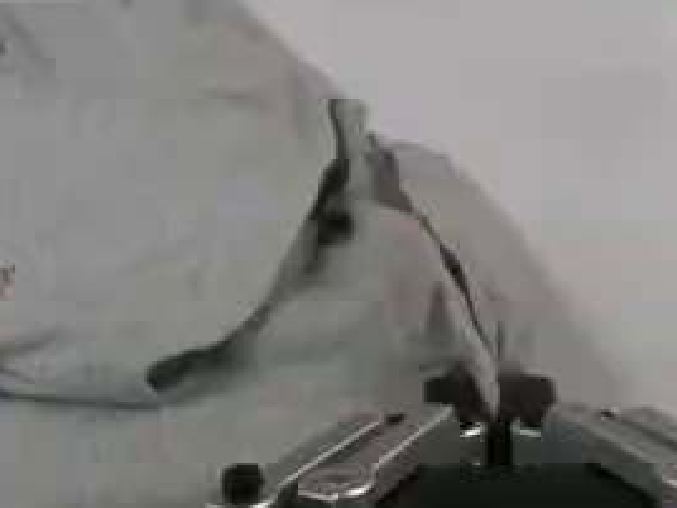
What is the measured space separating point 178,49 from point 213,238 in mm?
190

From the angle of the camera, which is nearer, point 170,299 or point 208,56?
point 170,299

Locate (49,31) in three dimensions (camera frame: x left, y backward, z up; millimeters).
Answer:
(158, -487, 124)

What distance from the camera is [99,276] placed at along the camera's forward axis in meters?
0.30

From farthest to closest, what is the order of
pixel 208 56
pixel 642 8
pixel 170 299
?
pixel 642 8 > pixel 208 56 > pixel 170 299

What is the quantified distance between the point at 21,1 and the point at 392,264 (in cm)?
34.3

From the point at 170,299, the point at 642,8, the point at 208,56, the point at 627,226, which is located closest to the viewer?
the point at 170,299

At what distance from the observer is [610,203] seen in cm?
37.7

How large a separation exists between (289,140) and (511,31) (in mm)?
233

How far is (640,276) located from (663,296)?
0.01 metres

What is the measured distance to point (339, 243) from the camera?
0.32 m

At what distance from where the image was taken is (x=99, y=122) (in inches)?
15.64

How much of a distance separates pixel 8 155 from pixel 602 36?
1.226 feet

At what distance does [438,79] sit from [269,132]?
138 millimetres

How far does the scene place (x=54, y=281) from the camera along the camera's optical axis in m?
0.30

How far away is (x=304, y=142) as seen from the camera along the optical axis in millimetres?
374

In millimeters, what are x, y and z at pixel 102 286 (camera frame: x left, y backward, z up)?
(78, -299, -11)

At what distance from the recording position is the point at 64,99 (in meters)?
0.42

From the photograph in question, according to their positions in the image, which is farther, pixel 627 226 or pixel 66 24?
pixel 66 24

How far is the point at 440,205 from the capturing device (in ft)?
1.15

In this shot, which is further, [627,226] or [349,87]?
[349,87]

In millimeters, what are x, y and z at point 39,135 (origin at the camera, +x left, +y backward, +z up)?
(129, -389, 53)

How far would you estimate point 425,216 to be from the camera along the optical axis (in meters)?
0.34
